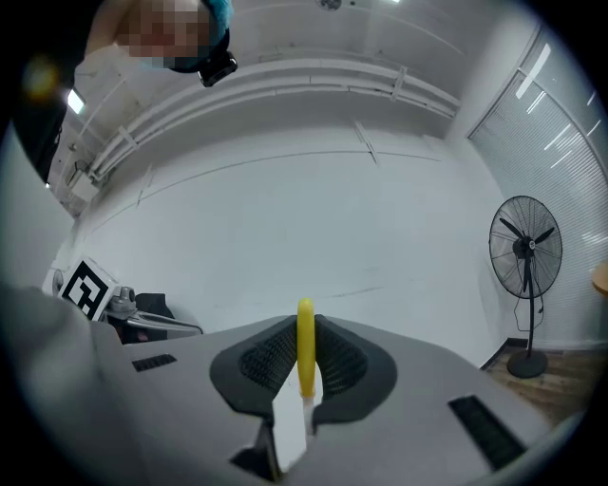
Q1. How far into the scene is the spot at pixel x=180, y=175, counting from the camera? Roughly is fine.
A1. About 1.08m

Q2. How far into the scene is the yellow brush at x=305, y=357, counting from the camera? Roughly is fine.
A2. About 0.08m

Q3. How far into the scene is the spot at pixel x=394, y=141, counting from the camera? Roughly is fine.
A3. About 1.20m

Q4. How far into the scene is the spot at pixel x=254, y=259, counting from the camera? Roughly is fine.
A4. About 0.84m

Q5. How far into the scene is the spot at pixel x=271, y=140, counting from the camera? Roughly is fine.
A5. About 1.19m

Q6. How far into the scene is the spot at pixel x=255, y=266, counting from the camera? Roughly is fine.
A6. About 0.83m

